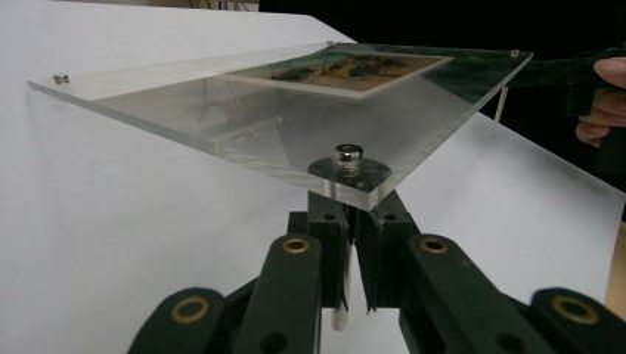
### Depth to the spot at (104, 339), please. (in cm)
Seen from the camera, the spot at (104, 339) lies at a depth of 11.4 cm.

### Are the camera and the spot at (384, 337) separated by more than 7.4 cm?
yes

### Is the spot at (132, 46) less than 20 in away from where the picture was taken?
yes

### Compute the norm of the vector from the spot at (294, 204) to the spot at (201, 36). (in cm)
The straight-line distance between the spot at (294, 204) and the spot at (201, 36) is 25.6 cm.

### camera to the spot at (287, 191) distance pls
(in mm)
In this image, the depth of the spot at (287, 191) is roughly 198 mm.

